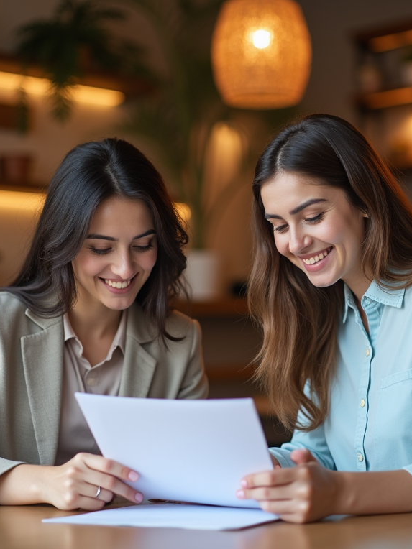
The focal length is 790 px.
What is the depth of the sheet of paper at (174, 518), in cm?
118.7
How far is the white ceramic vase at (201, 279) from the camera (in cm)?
496.5
